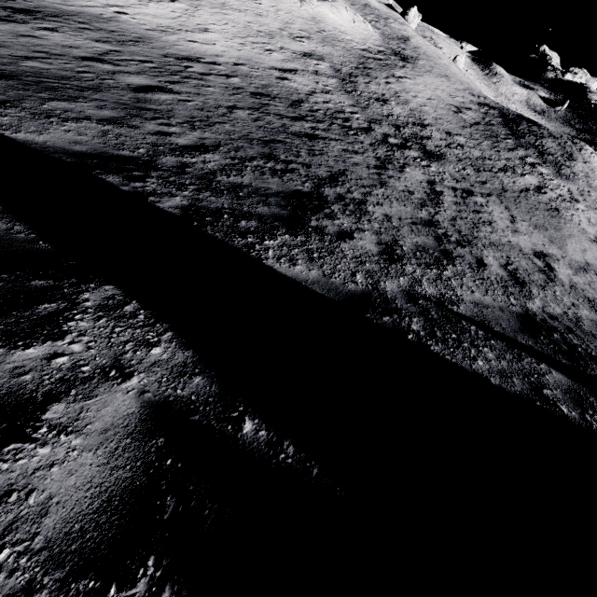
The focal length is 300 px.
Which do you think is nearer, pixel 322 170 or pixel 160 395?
pixel 160 395

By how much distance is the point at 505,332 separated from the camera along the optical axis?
17.4 ft

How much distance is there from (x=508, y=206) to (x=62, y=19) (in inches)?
893

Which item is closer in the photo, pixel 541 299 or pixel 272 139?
pixel 541 299

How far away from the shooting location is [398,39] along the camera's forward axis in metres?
43.1

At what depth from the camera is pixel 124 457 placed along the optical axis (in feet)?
6.17

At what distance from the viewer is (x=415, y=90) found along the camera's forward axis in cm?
2608

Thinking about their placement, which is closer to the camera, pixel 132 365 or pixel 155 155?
pixel 132 365

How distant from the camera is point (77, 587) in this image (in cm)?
138

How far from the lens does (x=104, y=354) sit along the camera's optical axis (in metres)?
2.44

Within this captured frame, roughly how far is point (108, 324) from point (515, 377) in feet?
16.4

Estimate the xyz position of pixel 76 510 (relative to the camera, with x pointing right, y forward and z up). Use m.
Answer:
(-1.19, 1.59, -1.13)

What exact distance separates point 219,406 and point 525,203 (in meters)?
18.8

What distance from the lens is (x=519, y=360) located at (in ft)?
15.0

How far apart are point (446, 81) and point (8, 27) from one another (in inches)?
1463

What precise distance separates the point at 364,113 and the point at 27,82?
52.8 ft

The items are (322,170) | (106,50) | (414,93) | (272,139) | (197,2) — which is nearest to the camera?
(322,170)

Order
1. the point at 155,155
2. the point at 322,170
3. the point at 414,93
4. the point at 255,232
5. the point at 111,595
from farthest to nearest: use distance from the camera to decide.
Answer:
the point at 414,93, the point at 322,170, the point at 155,155, the point at 255,232, the point at 111,595

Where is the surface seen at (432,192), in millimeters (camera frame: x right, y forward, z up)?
(5266, 11742, 4165)

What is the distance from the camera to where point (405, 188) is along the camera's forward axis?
1088cm

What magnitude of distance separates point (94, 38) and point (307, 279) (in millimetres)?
16992

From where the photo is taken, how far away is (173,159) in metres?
7.06

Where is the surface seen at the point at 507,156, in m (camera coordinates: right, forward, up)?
(14.85, 21.17, 10.09)
